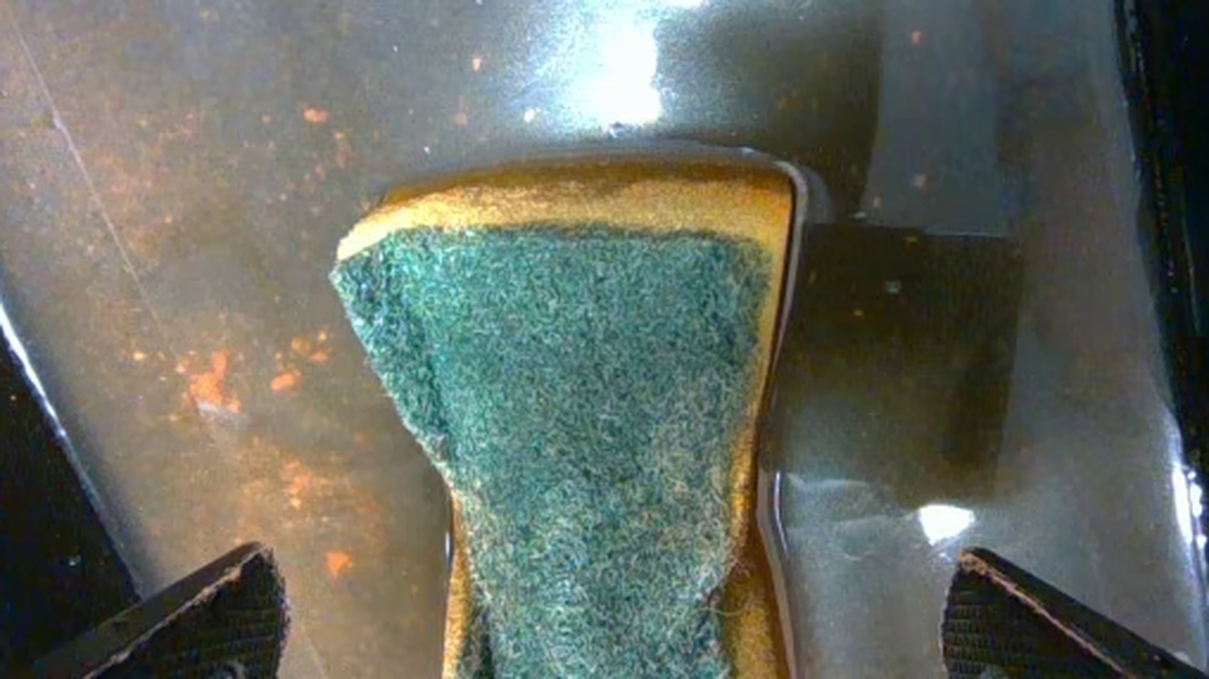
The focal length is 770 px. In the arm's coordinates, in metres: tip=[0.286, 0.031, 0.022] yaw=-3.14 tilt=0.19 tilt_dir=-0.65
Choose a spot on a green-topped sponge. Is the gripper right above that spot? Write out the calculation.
Green-topped sponge: pixel (597, 404)
Spot straight below the gripper: (609, 585)
Offset right in the picture ≈ -0.002 m
Offset up in the picture ≈ 0.023 m
Picture right, in the arm's axes = (cos(yaw), sin(yaw)) = (cos(-3.14), sin(-3.14)) = (-1.000, -0.002)
Picture up, in the arm's axes = (-sin(yaw), cos(yaw)) = (0.002, -1.000)
Move = offset right × picture right + offset up × picture up = -0.002 × (-1.000, -0.002) + 0.023 × (0.002, -1.000) = (0.002, -0.023) m
Target = tip + move = (0.286, 0.031) + (0.002, -0.023) = (0.288, 0.008) m
Distance to move = √(0.002² + (-0.023)²) = 0.023 m
Lined up (within 0.02 m)? 0.023 ≥ 0.02, so no
